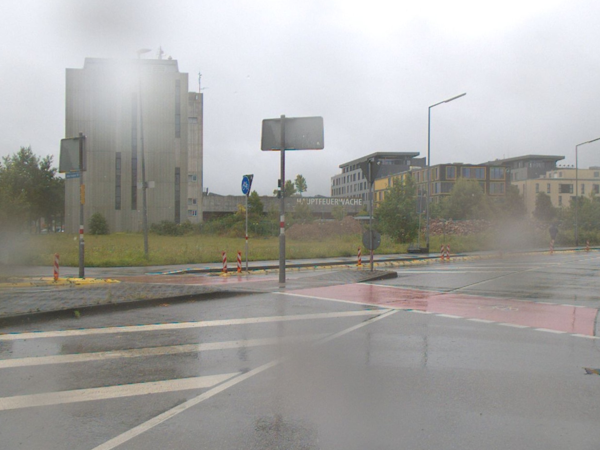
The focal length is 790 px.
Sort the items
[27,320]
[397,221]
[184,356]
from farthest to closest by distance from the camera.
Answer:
1. [397,221]
2. [27,320]
3. [184,356]

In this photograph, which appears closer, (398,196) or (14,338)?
(14,338)

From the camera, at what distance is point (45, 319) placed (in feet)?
40.6

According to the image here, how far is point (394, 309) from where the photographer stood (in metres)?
15.5

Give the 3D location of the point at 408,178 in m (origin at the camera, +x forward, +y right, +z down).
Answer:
(58.47, 8.08, -3.35)

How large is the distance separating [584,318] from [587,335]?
2292 mm

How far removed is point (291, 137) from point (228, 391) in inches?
538

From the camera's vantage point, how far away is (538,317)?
570 inches

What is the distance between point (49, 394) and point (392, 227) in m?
51.6

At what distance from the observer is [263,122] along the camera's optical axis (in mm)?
21055

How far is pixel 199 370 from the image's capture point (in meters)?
8.78

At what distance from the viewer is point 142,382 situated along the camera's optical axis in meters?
8.04

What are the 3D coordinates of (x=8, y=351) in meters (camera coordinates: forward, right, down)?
(11.19, -4.13, 1.70)

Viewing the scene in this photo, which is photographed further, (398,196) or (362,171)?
(398,196)

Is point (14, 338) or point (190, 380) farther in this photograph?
point (14, 338)

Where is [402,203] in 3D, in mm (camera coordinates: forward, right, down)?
(59000, 7719, -1533)

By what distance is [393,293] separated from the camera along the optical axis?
18734 millimetres

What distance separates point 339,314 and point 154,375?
21.3 ft

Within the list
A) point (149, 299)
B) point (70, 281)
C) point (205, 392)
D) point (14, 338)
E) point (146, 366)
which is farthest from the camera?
point (70, 281)

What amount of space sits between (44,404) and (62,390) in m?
0.60

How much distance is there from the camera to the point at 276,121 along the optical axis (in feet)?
68.5

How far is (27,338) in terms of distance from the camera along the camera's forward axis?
10981 millimetres

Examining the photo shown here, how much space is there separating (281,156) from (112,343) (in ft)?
35.2
